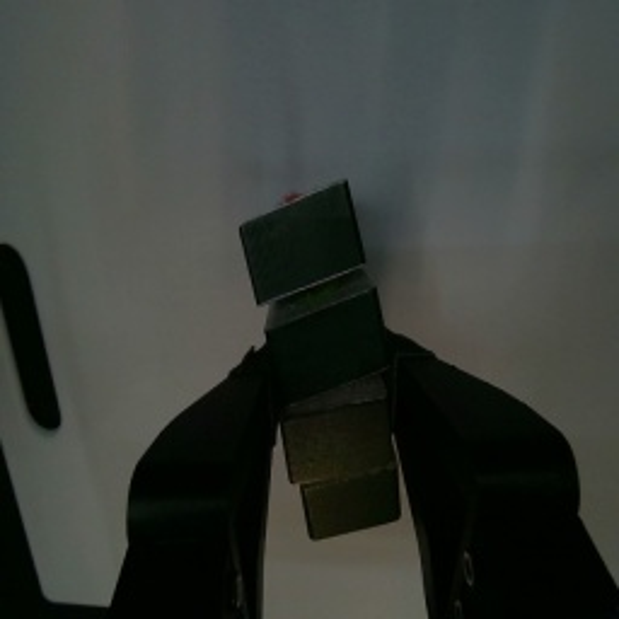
- distance camera to the sushi roll seen at x=305, y=247: 5in
